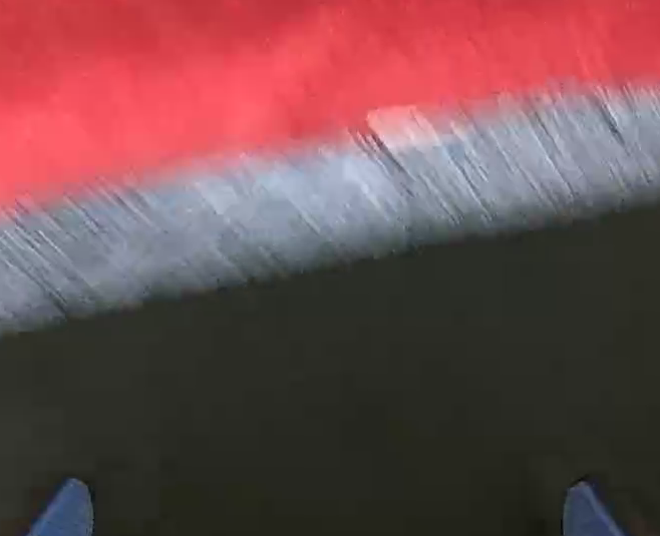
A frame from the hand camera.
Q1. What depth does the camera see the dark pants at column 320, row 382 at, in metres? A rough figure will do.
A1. 0.15

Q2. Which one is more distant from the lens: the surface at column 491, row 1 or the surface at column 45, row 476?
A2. surface at column 491, row 1

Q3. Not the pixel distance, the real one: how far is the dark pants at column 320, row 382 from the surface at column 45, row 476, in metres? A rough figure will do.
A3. 0.07

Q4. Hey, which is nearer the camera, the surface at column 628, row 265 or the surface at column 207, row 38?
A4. surface at column 628, row 265

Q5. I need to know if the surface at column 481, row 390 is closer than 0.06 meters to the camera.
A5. no

